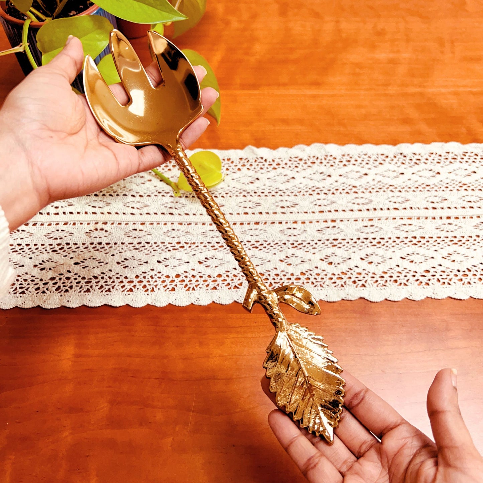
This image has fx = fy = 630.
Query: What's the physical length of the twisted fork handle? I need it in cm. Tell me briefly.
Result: Approximately 13.2 cm.
